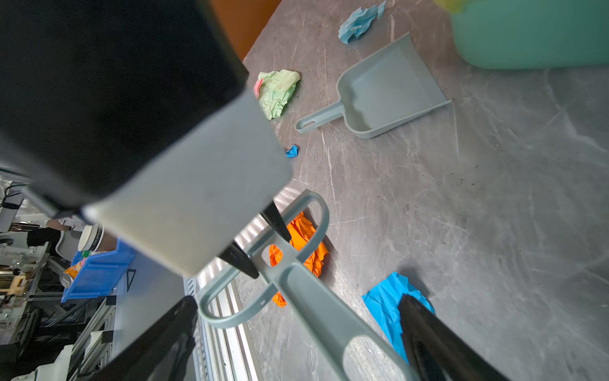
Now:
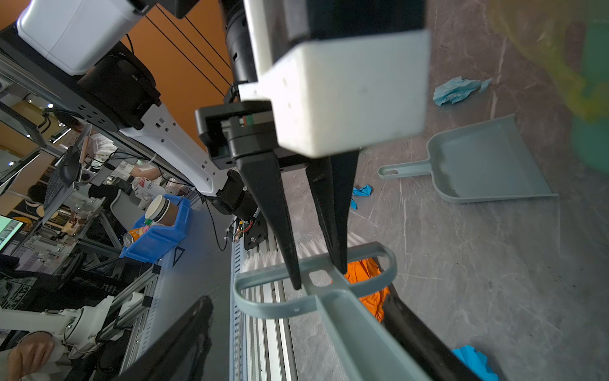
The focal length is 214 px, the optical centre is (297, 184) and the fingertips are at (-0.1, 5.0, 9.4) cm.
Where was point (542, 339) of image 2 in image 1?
[453, 243]
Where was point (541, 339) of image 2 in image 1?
[452, 243]
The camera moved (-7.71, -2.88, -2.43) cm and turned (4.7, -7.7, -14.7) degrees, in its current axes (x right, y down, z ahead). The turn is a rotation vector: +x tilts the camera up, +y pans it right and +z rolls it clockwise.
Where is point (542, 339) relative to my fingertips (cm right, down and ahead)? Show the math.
In image 1: (453, 243)
Lens distortion: small
Without the rotation = (453, 243) rotated by (-4.7, 7.7, 14.7) degrees = (482, 318)
Shift in x = 482 - 542 = -60 px
Pixels from centre = 482 - 297 = 185 px
Depth = (focal length * move right - pixels from centre * move ahead) / shift = (214 * (-7.71) - 185 * (-2.43)) / (-60) = (-1649.94 - (-449.55)) / (-60) = -1200.39 / (-60) = 20.0 cm
Right of the camera: about 23.0 cm
Down from the camera: about 13.6 cm
Offset = (right, down, depth) - fingertips = (23.0, 13.6, 20.0) - (-0.1, 5.0, 9.4) = (23.1, 8.6, 10.6) cm
Would the fingertips close on that exact spot? no
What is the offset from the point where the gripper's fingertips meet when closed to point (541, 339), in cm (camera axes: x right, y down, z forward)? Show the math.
In image 1: (452, 243)
Lens distortion: small
Without the rotation = (452, 243) rotated by (-4.7, 7.7, 14.7) degrees = (481, 318)
Shift in x = 481 - 541 = -60 px
Pixels from centre = 481 - 297 = 184 px
Depth = (focal length * move right - pixels from centre * move ahead) / shift = (214 * (-7.71) - 184 * (-2.43)) / (-60) = (-1649.94 - (-447.12)) / (-60) = -1202.82 / (-60) = 20.0 cm
Right of the camera: about 22.9 cm
Down from the camera: about 13.6 cm
Offset = (right, down, depth) - fingertips = (22.9, 13.6, 20.0) - (-0.1, 5.0, 9.4) = (23.0, 8.6, 10.6) cm
Would the fingertips close on that exact spot? no
